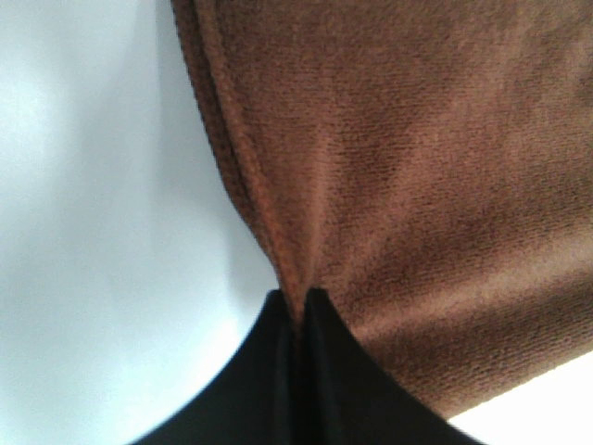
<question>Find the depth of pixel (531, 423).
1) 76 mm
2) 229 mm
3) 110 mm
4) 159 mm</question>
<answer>2</answer>
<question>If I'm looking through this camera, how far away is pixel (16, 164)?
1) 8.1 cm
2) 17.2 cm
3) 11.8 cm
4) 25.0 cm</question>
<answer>3</answer>
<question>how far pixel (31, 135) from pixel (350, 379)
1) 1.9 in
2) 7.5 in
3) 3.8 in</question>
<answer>3</answer>
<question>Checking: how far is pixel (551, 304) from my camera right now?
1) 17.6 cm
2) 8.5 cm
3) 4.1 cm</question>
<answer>1</answer>
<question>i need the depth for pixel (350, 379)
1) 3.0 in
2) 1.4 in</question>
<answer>1</answer>
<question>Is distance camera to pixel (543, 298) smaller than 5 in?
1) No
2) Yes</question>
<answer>1</answer>
